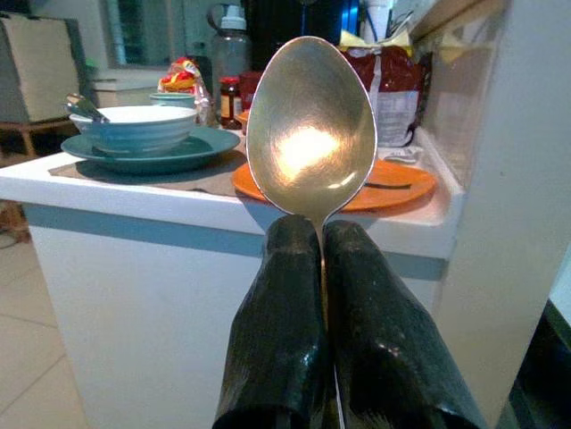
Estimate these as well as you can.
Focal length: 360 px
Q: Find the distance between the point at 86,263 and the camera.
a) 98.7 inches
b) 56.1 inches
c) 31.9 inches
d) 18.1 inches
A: d
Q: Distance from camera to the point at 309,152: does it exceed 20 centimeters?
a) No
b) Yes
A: a
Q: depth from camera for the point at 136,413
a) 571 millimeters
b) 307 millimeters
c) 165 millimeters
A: a
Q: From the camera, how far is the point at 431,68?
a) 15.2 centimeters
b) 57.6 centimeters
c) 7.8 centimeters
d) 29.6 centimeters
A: b
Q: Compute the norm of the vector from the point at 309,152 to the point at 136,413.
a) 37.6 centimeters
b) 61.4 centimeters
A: b
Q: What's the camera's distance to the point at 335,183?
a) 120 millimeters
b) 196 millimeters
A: a
